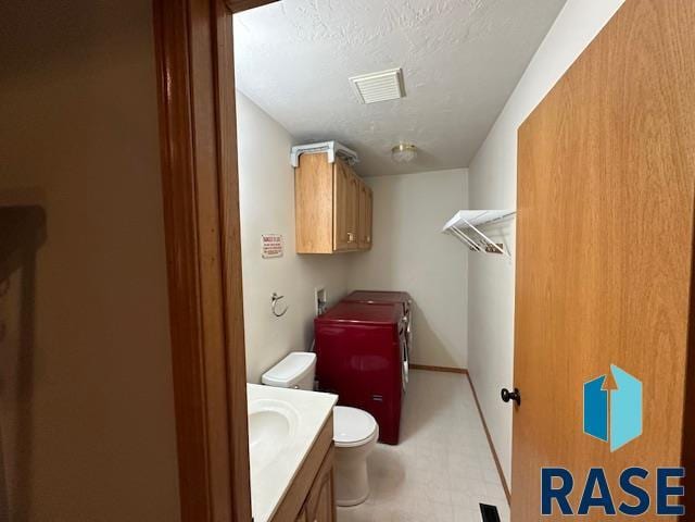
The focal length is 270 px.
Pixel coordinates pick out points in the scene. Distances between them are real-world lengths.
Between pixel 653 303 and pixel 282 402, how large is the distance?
1.25m

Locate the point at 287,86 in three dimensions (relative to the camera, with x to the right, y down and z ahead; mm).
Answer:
(-319, -923, 1451)

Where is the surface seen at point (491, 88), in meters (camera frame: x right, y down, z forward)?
(0.77, -0.93, 1.47)

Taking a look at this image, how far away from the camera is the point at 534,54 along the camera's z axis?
1.21 meters

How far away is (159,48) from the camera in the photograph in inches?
18.2

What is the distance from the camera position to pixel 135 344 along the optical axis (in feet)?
1.73

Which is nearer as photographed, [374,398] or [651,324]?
[651,324]

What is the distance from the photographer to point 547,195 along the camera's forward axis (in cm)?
83

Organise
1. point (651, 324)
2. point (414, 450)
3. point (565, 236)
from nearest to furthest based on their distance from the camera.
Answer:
point (651, 324) < point (565, 236) < point (414, 450)

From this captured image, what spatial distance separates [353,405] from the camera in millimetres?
2070

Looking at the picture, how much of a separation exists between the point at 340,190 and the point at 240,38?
3.75 feet

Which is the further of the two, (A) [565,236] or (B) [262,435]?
(B) [262,435]

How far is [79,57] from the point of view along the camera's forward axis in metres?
0.52

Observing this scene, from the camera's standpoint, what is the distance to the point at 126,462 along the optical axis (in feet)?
1.81

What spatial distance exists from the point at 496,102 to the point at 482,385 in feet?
6.91

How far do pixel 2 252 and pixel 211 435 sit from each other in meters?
0.62

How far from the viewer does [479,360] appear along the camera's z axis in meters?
2.43

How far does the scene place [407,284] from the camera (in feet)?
11.0

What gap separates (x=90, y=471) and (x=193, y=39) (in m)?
0.88

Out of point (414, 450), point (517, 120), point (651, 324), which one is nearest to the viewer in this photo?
point (651, 324)

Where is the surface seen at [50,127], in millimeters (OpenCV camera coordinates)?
(-603, -270, 556)

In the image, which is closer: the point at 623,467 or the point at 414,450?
the point at 623,467

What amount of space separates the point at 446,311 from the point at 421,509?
2006mm
